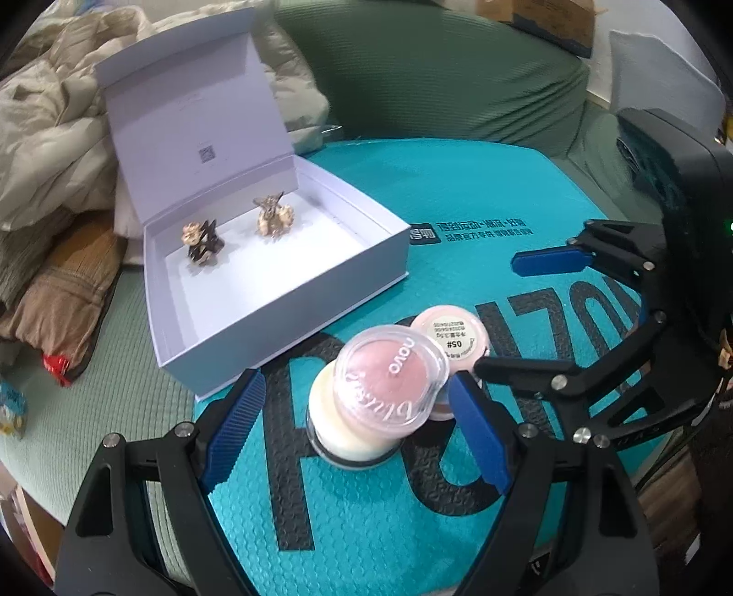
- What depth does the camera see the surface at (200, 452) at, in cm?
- 6.4 cm.
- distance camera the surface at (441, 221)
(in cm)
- 32.9 cm.
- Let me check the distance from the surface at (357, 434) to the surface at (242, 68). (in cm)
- 42.4 cm.
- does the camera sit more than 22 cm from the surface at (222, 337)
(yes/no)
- No.
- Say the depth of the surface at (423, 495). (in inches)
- 5.9 in.
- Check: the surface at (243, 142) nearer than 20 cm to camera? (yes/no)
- No.
